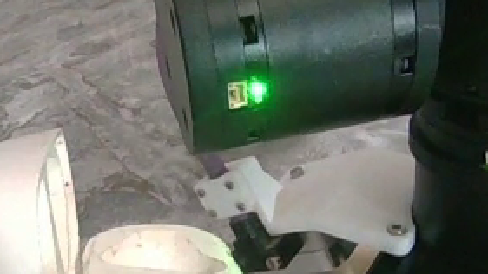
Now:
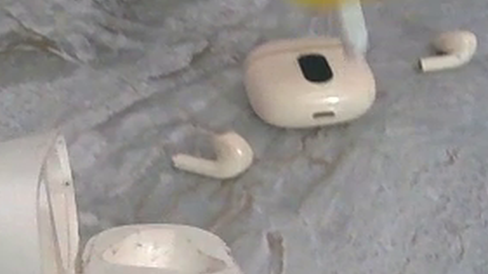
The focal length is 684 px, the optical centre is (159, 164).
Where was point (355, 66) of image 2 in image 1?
hidden
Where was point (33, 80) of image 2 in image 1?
[134, 220]
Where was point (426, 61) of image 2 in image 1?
hidden
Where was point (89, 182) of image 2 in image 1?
out of view
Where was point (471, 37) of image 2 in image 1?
out of view
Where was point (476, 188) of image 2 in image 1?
out of view
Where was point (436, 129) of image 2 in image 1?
out of view
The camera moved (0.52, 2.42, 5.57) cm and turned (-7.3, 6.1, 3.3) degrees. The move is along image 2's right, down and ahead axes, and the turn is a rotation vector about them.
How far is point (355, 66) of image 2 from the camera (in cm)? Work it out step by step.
Same point in image 1: hidden, so can't triangulate
Depth by eye ≈ 28.5 cm
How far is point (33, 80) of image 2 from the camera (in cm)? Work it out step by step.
Same point in image 1: (134, 220)
Lens distortion: small
Corrected for the turn = (134, 220) rotated by (7.3, -6.1, -3.3) degrees = (61, 136)
Disparity in y = 136 − 80 = 56 px
Pixels from centre = 136 − 164 = -28 px
Depth = (focal length × move down − pixels from centre × move ahead) / disparity = (684 × 2.42 − (-28) × 5.57) / 56 = (1655.28 − (-155.96)) / 56 = 1811.24 / 56 = 32.3 cm
